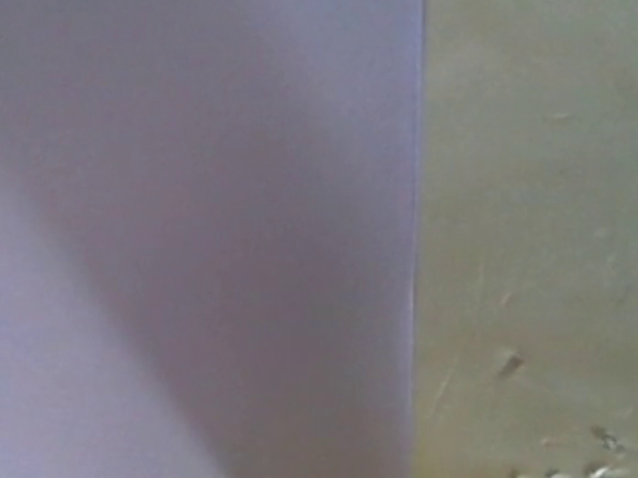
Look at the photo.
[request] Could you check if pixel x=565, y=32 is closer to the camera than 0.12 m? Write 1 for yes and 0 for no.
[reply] 1
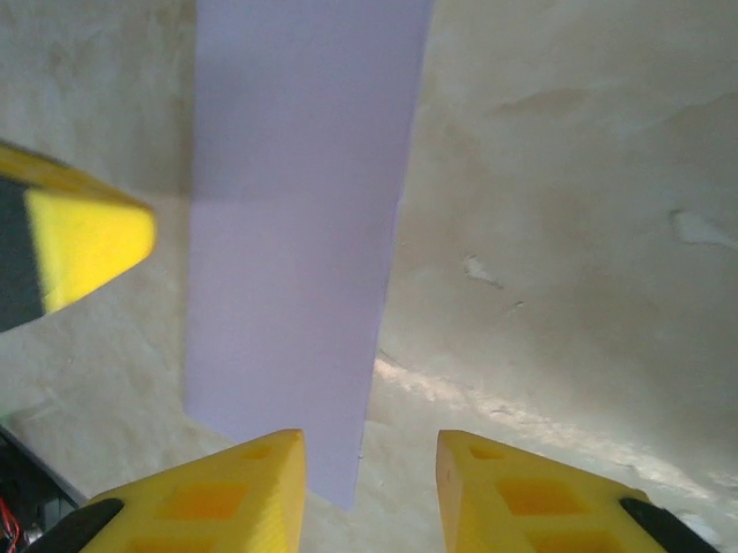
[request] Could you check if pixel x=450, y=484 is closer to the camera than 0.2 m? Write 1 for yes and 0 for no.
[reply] 1
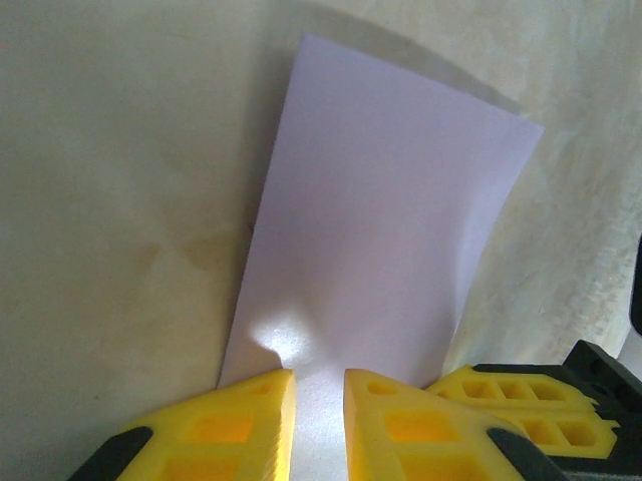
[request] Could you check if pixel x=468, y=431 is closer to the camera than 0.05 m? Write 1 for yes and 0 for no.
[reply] 0
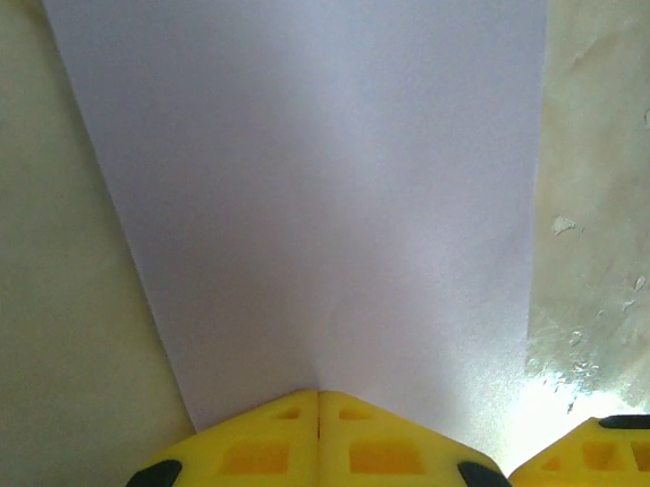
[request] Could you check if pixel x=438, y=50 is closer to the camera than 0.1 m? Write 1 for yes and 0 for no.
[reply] 1
